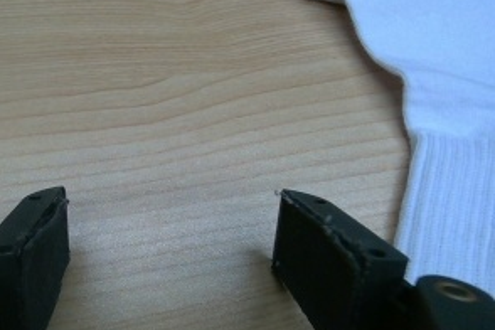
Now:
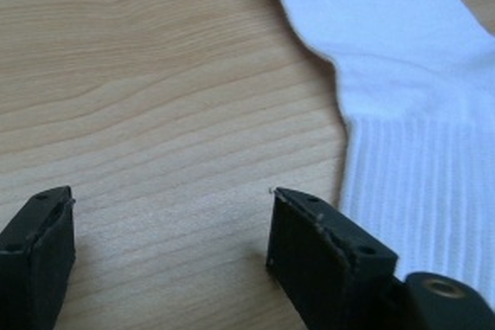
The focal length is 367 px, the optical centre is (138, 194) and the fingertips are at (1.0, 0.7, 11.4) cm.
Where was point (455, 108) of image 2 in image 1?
out of view
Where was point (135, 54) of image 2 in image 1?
[201, 53]
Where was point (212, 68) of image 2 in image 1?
[277, 72]
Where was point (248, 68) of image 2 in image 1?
[313, 75]
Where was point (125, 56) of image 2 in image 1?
[191, 54]
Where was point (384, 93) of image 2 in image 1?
[454, 111]
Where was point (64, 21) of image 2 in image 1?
[134, 16]
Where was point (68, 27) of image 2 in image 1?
[137, 23]
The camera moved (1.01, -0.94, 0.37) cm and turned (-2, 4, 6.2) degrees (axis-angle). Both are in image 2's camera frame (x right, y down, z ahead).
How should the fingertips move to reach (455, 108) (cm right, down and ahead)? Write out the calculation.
Match in image 1: out of view, so can't triangulate
Depth by eye ≈ 13.6 cm
Right of the camera ≈ 11.9 cm
Down from the camera ≈ -3.2 cm
Offset = (right, down, depth) − fingertips = (11.9, -3.2, 13.6) − (1.0, 0.7, 11.4) = (10.9, -3.9, 2.2) cm
Between the fingers? no
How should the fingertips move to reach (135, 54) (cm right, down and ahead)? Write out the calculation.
Match in image 1: (201, 53)
Lens distortion: small
Corrected for the turn = (201, 53) rotated by (2, -4, -6.2) degrees = (159, 35)
Shift in x = 159 − 135 = 24 px
Pixels from centre = 159 − 138 = 21 px
Depth = (focal length × move right − pixels from centre × move ahead) ÷ shift = (367 × 1.01 − 21 × 0.37) ÷ 24 = (370.67 − 7.77) ÷ 24 = 362.9 ÷ 24 = 15.1 cm
Right of the camera = (x − centre x) × depth ÷ focal length = (135 − 138) × 15.1 ÷ 367 = -0.1 cm
Down from the camera = (y − centre y) × depth ÷ focal length = (54 − 194) × 15.1 ÷ 367 = -5.8 cm
Offset = (right, down, depth) − fingertips = (-0.1, -5.8, 15.1) − (1.0, 0.7, 11.4) = (-1.1, -6.5, 3.7) cm
Between the fingers? no
